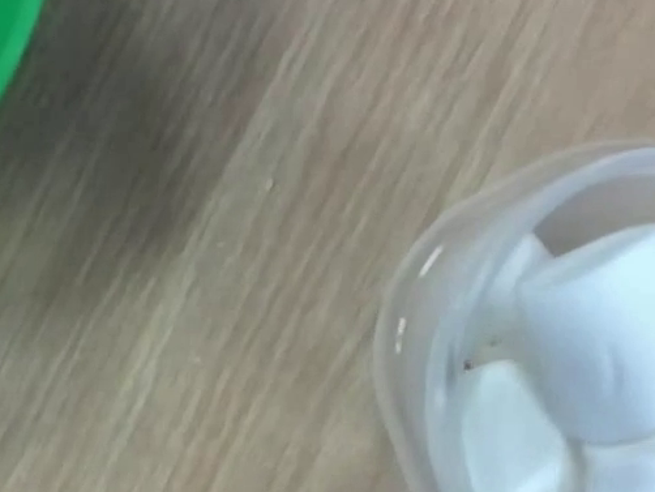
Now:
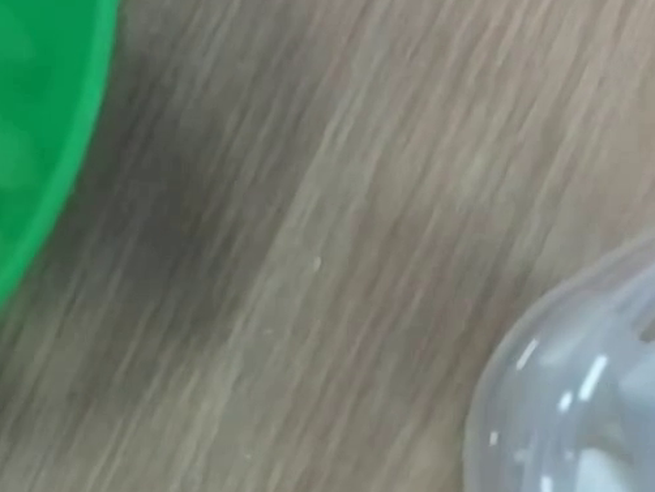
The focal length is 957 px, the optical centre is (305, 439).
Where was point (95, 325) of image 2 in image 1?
[60, 228]
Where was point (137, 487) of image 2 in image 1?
[93, 381]
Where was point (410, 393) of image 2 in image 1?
[352, 311]
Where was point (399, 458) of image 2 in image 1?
[340, 371]
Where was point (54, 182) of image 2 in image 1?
[1, 61]
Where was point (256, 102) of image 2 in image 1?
[217, 30]
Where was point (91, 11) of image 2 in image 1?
out of view
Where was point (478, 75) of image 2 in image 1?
[427, 16]
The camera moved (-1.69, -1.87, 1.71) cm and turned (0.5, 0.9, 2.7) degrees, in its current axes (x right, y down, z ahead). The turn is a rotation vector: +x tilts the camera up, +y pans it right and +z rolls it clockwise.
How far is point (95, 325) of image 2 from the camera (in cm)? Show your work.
Same point in image 1: (60, 228)
Lens distortion: small
Without the rotation = (60, 228) rotated by (-0.5, -0.9, -2.7) degrees = (35, 248)
Parallax in y = 248 - 325 = -77 px
Pixels from centre = 248 - 439 = -191 px
Depth = (focal length * move down - pixels from centre * move ahead) / parallax = (957 * (-1.87) - (-191) * 1.71) / (-77) = (-1789.59 - (-326.61)) / (-77) = -1462.98 / (-77) = 19.0 cm
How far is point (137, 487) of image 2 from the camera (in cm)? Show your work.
Same point in image 1: (93, 381)
Lens distortion: small
Without the rotation = (93, 381) rotated by (-0.5, -0.9, -2.7) degrees = (75, 400)
Parallax in y = 400 - 487 = -87 px
Pixels from centre = 400 - 439 = -39 px
Depth = (focal length * move down - pixels from centre * move ahead) / parallax = (957 * (-1.87) - (-39) * 1.71) / (-87) = (-1789.59 - (-66.69)) / (-87) = -1722.9 / (-87) = 19.8 cm
